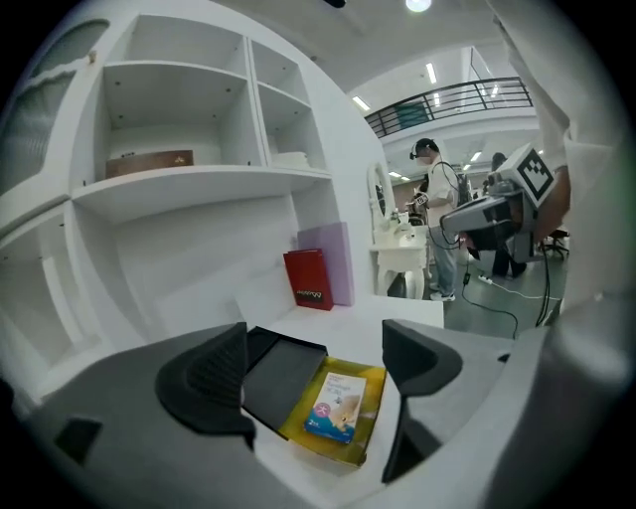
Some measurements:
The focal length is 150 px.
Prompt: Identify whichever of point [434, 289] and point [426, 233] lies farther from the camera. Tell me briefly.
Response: Point [434, 289] is the more distant one.

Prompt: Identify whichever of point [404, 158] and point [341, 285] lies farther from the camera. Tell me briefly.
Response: Point [404, 158] is the more distant one.

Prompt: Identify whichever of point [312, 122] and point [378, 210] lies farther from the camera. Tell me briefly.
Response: Point [378, 210] is the more distant one.

